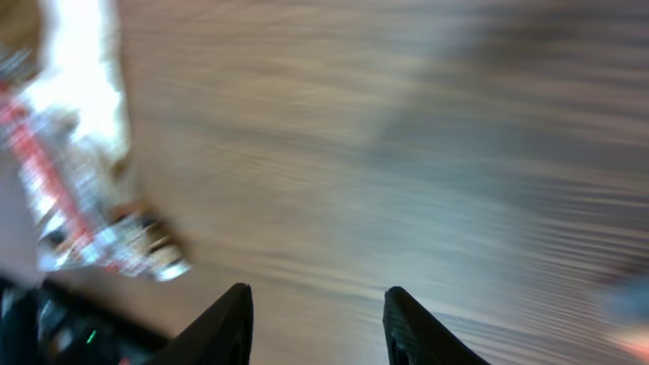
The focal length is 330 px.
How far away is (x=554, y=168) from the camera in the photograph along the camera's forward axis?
5.05 inches

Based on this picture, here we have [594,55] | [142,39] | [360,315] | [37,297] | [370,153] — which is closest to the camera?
[594,55]

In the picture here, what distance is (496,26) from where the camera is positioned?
11.4cm

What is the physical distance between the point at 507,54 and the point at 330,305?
0.185 meters

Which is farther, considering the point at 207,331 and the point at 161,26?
the point at 161,26

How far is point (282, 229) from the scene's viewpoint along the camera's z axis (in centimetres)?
21.2

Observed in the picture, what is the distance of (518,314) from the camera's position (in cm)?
16.9

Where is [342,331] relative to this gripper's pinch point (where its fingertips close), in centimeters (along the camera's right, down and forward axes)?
(1.5, 7.5, 14.5)

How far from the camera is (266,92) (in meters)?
0.166

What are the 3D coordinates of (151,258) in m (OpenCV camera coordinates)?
(-0.136, 0.061, 0.261)

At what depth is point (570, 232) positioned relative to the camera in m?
0.138

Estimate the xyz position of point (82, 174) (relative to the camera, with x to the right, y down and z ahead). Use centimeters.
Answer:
(-17.4, -0.5, 23.7)

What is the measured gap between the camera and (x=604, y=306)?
5.81 inches

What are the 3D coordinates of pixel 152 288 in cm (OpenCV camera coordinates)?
(-17.6, 11.1, 34.0)

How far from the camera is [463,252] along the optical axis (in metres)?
0.165

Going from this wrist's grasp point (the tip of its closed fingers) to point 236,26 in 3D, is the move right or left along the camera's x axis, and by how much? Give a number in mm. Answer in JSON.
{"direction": "left", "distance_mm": 40}

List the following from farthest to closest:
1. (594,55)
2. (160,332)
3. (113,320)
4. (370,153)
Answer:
(113,320)
(160,332)
(370,153)
(594,55)

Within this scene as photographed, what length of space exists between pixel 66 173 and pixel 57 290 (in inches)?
12.81

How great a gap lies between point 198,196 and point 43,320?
387 millimetres

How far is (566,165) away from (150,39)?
209 millimetres

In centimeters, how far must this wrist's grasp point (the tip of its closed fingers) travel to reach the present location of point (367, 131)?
8.5

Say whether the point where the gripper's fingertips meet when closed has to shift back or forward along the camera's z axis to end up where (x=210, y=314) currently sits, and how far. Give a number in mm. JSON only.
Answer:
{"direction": "back", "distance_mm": 23}

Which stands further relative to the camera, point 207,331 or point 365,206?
point 365,206

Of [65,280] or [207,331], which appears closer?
[207,331]

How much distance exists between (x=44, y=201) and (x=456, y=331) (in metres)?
0.330

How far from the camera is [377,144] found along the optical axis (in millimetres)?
155

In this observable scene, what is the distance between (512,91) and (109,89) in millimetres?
226
